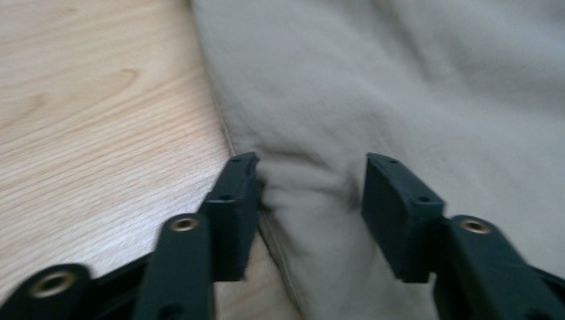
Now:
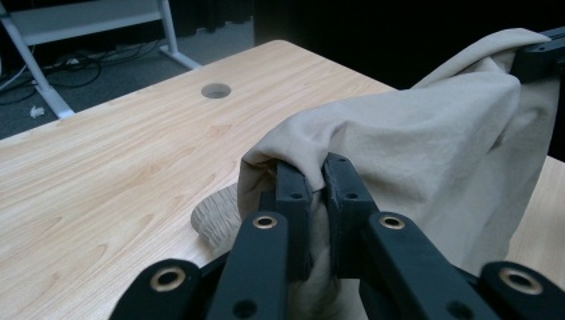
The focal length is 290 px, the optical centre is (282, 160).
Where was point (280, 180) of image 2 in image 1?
on the gripper
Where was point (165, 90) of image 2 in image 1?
out of view
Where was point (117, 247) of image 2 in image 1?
[156, 81]
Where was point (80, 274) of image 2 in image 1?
[80, 109]
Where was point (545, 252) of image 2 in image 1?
out of view
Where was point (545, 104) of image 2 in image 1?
out of view
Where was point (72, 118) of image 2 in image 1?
out of view
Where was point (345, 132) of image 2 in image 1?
moved
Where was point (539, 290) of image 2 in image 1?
on the gripper
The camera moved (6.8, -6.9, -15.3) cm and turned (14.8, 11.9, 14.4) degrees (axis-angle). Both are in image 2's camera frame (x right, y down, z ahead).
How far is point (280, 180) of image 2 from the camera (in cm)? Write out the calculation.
Match in image 1: it moves with the camera, so can't triangulate
Depth by eye: about 8.9 cm
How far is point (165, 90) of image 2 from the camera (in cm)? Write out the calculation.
Match in image 1: out of view, so can't triangulate
Depth by eye: about 48.6 cm
